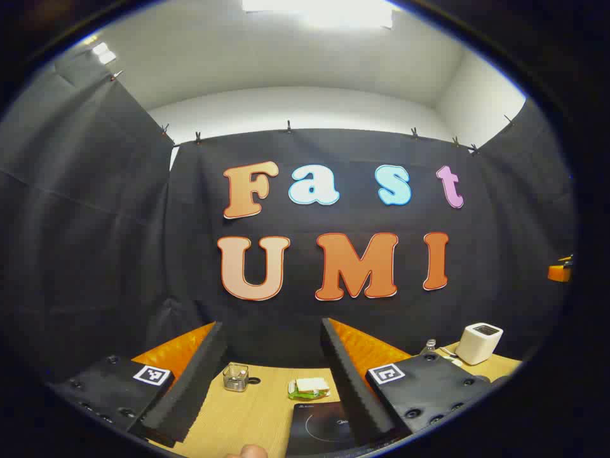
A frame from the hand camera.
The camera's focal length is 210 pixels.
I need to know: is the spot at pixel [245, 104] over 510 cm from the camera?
No.
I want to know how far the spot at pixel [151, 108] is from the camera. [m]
1.939
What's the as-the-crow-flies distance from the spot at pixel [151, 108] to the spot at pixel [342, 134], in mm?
3086
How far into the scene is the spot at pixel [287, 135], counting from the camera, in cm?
107.0
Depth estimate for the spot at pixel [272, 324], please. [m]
0.769
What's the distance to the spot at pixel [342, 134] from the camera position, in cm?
106.0
